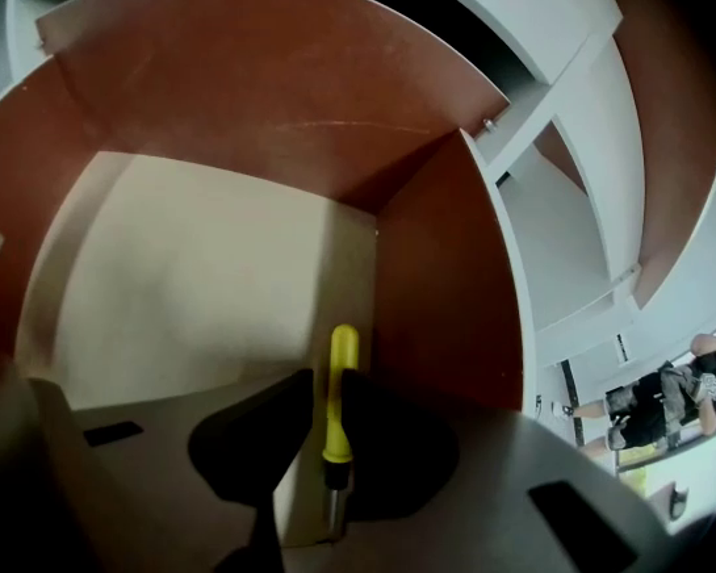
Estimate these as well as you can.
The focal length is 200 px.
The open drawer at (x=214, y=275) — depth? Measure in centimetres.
Roughly 10.4 centimetres.

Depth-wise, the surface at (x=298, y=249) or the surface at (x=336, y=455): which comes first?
The surface at (x=336, y=455).

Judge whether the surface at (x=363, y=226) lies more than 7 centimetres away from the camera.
Yes.

